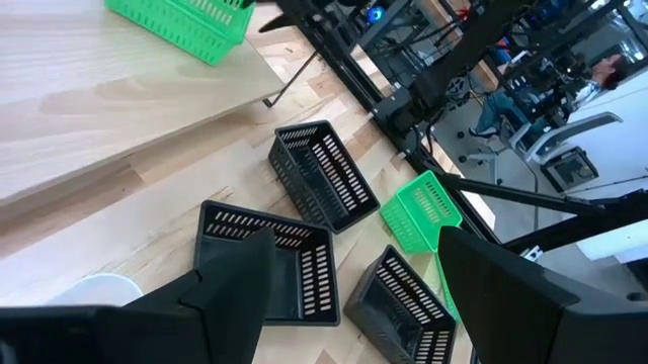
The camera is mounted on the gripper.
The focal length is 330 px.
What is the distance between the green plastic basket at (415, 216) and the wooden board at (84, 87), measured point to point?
Approx. 54.1 centimetres.
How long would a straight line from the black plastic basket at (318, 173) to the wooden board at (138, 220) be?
Approx. 26.6 centimetres.
